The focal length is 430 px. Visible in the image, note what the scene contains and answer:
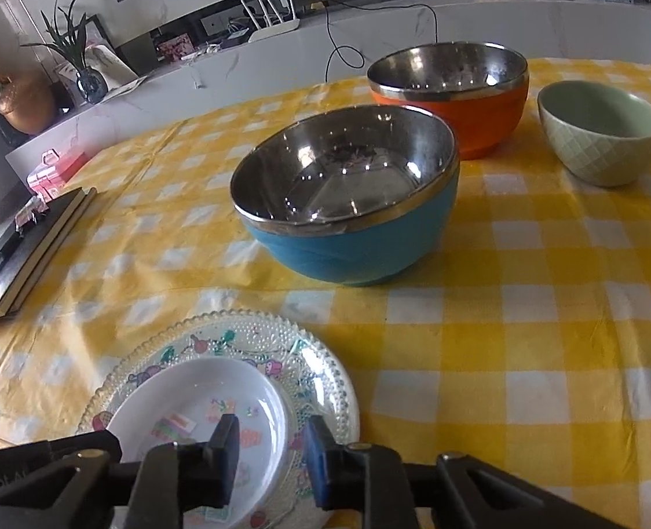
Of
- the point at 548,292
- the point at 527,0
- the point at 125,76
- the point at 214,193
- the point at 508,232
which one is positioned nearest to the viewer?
the point at 548,292

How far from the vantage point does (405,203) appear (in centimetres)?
18.8

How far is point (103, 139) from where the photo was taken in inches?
69.70

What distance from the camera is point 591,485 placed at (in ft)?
0.45

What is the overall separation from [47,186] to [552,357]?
2097 millimetres

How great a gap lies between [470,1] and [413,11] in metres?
0.21

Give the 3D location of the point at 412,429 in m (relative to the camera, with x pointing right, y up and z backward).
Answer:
(0.040, -0.071, -0.180)

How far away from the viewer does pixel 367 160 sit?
262mm

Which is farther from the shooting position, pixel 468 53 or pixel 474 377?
pixel 468 53

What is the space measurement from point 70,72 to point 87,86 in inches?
6.06

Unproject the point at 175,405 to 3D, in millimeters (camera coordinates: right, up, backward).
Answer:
(-67, -63, -181)

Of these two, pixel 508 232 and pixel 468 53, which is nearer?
pixel 508 232

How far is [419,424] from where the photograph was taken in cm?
18.1

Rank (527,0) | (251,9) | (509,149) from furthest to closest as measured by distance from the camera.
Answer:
1. (251,9)
2. (527,0)
3. (509,149)

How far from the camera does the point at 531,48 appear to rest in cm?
126.3

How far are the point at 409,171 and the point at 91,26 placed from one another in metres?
2.05

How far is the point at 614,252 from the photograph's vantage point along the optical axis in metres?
0.22

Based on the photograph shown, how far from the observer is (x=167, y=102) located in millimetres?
1627

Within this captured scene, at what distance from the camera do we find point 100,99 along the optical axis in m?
1.70

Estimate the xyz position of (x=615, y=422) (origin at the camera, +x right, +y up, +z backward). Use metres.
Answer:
(0.132, -0.063, -0.153)

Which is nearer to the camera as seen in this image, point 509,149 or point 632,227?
point 632,227

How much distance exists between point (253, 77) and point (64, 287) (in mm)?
1377

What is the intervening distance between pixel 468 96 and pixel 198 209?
0.25 m
